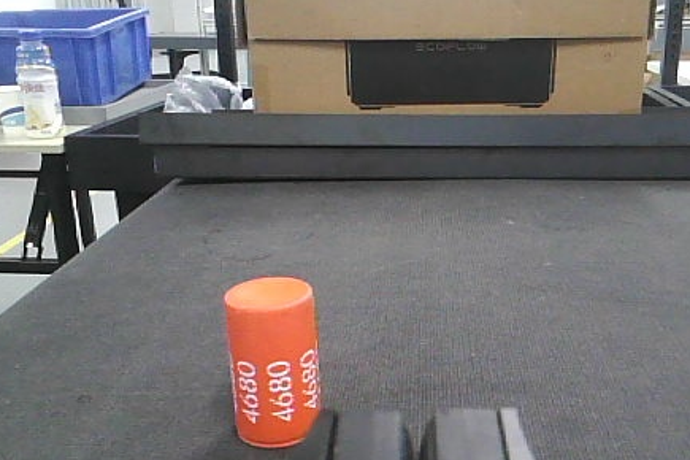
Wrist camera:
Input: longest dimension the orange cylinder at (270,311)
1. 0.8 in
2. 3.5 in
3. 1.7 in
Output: 2
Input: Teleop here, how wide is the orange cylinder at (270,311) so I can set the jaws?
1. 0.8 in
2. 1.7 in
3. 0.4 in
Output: 2
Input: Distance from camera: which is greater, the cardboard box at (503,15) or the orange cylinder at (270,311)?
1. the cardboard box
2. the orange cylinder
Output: 1
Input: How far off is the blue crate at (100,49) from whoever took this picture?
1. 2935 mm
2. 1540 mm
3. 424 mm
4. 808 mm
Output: 2
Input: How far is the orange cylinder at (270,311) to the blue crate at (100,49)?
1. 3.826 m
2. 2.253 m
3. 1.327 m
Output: 3
